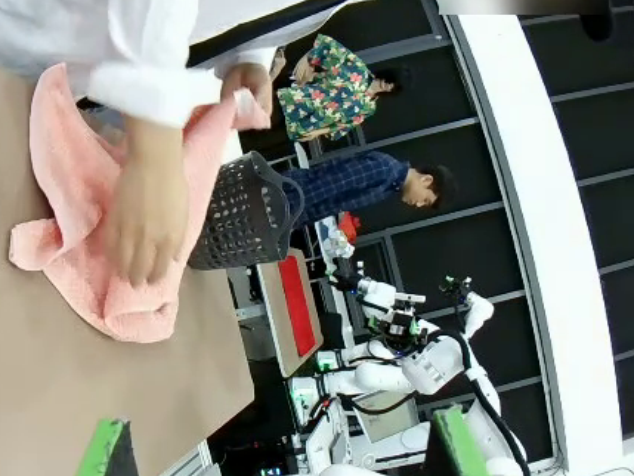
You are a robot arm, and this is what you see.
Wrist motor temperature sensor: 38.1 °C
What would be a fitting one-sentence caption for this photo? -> A person handles a pink cloth on a table beside a dark basket, with robot arms and other people in the background.
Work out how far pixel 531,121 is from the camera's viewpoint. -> 4.47 m.
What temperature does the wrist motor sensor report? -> 38.1 °C
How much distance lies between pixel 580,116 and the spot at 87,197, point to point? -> Around 4.70 m.
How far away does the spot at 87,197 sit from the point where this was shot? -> 0.71 m.
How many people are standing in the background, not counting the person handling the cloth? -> There are two people standing in the background.
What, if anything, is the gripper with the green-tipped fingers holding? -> Nothing
